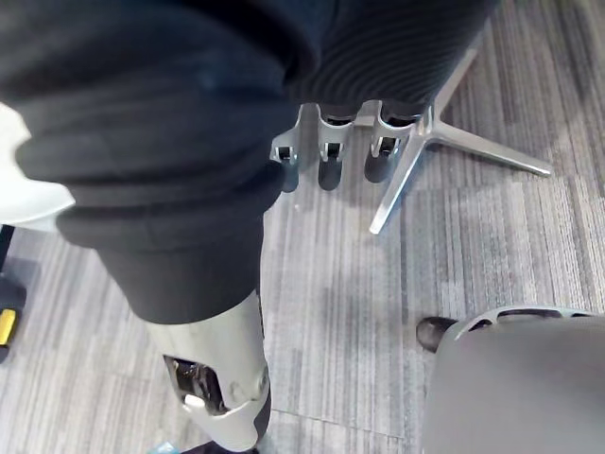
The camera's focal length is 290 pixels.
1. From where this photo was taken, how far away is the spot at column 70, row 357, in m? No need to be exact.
0.87 meters
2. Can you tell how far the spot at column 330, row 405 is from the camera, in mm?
565 millimeters
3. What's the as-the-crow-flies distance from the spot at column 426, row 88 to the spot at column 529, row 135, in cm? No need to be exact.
68 centimeters
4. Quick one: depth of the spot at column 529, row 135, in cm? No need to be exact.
58 centimeters
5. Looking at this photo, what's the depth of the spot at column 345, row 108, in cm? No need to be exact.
13 centimeters
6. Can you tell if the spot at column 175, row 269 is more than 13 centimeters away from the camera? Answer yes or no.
No
